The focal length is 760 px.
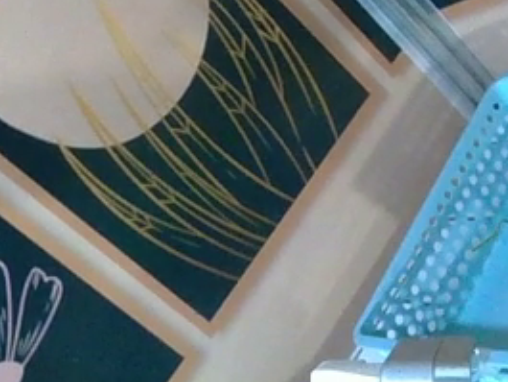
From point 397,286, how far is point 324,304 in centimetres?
19.7

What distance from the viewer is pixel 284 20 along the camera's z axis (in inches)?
31.57

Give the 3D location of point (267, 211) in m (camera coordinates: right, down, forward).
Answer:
(0.013, 0.022, 0.785)

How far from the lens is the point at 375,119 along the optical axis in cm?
84.7

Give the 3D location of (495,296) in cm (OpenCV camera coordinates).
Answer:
(20.0, 8.8, 63.3)

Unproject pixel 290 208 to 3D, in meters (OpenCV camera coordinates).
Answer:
(0.038, 0.019, 0.797)

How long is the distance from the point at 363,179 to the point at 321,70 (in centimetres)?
12.7

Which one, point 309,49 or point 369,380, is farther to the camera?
point 309,49

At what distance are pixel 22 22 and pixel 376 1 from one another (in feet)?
1.244

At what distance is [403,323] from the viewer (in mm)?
618

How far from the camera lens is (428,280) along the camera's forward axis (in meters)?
0.637

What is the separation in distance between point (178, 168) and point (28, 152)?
0.147 m

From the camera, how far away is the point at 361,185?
83.5 cm

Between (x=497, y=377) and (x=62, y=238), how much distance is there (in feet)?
1.289

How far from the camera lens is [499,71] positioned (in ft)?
2.859

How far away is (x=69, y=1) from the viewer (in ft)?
2.304

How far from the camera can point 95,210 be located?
27.74 inches

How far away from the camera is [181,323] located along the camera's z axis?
2.420 ft

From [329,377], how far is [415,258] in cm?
41.6
